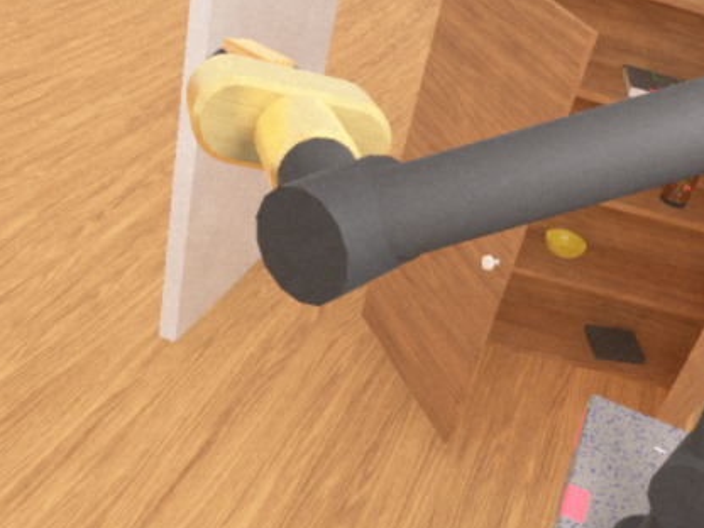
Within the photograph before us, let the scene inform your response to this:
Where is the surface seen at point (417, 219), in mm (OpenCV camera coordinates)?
(32, -21, 424)

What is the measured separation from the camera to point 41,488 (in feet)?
5.313

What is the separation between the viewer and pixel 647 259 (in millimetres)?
2225

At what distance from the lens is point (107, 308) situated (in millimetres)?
2048

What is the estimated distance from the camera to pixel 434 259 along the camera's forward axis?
6.105 ft

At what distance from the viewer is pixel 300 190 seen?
1.362ft

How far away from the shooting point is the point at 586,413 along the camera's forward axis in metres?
0.790

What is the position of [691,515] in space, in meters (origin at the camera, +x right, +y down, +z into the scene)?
(0.221, 0.164, 0.552)

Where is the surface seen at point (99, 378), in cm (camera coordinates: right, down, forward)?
(-51.1, 23.4, 186.7)

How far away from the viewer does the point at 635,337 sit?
7.520ft

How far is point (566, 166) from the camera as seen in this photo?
41.5 cm

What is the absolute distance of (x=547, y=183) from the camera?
0.418 meters
